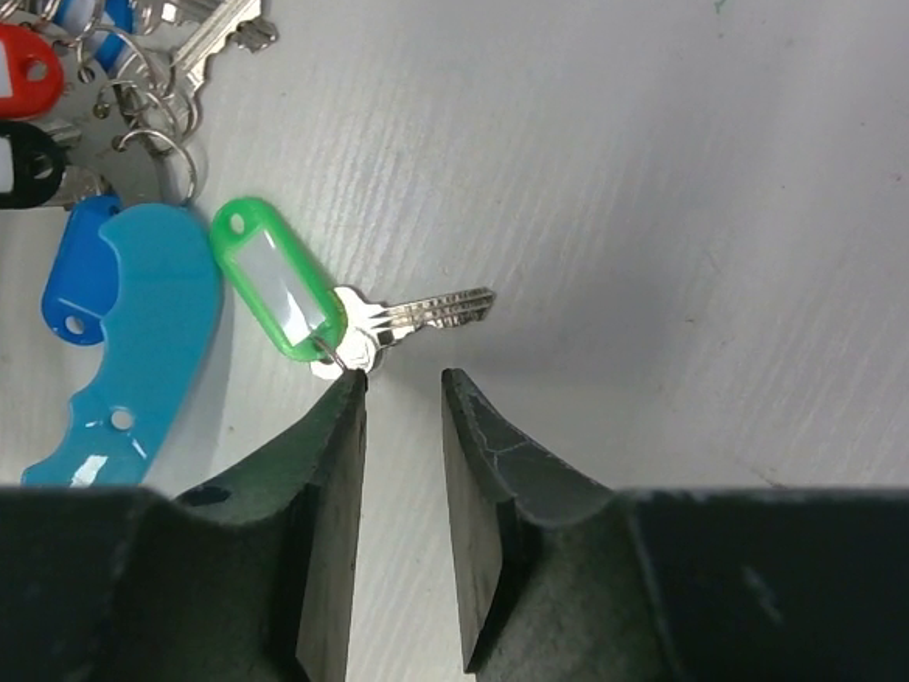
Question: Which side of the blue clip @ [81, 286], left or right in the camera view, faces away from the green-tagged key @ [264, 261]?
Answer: left

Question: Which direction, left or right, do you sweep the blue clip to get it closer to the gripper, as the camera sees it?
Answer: right

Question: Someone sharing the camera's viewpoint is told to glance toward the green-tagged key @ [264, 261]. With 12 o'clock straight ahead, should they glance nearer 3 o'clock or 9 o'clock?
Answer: 9 o'clock

